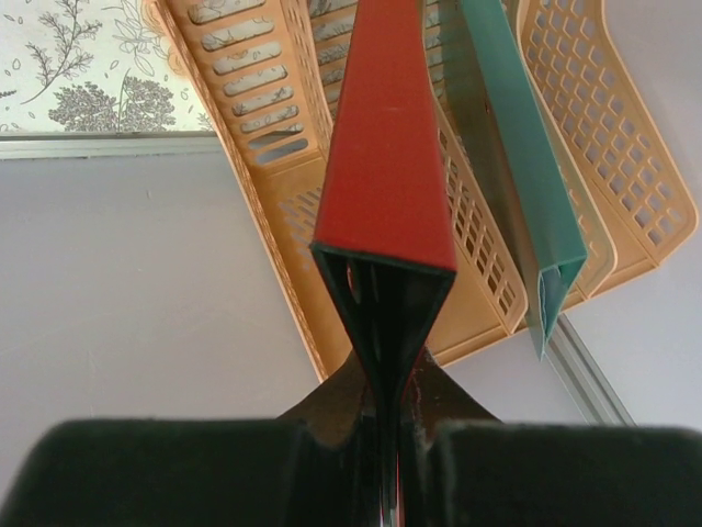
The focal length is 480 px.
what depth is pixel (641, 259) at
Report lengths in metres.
0.420 m
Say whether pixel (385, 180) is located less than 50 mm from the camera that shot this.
No
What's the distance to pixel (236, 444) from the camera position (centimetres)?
3.3 cm
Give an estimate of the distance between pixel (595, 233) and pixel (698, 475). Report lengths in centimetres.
37.6 cm
